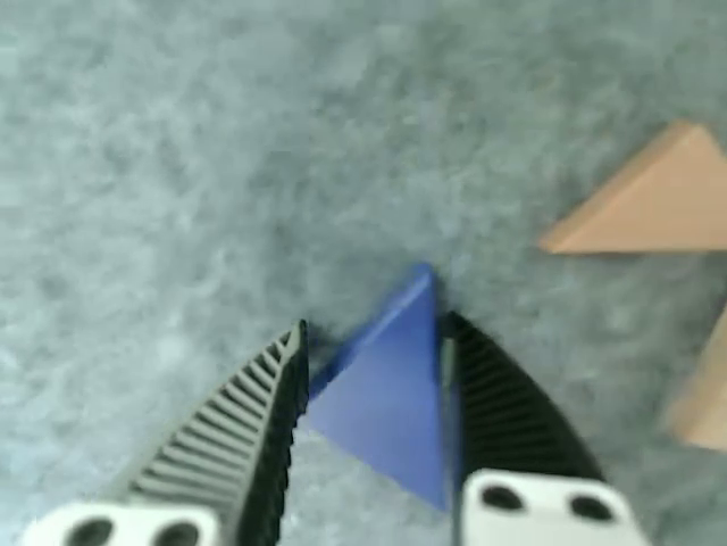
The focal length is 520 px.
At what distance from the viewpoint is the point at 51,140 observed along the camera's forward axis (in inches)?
4.21

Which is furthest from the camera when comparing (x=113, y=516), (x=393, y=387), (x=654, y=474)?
(x=654, y=474)

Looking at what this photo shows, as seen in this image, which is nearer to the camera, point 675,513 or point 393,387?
point 393,387

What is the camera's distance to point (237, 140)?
0.10 meters

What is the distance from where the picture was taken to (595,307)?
0.375 ft

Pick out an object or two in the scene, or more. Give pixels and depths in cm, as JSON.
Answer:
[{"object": "dark blue triangle", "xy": [391, 386], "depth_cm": 11.7}, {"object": "tan triangle", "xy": [652, 199], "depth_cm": 9.8}]

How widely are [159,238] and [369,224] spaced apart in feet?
0.15

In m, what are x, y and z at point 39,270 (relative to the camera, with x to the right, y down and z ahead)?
(-0.073, 0.000, 0.120)

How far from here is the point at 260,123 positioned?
10.2 cm

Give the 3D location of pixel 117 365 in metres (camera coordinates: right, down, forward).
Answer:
(-0.059, 0.023, 0.129)

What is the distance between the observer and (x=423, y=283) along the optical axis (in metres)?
0.11

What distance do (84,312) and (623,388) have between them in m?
0.13

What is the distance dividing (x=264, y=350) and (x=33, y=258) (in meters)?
0.06

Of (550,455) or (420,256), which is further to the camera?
(420,256)

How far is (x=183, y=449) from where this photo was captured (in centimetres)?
8.7

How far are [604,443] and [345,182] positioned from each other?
3.77 inches

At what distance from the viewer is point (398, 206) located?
10.7cm

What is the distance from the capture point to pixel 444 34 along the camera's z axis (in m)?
0.09
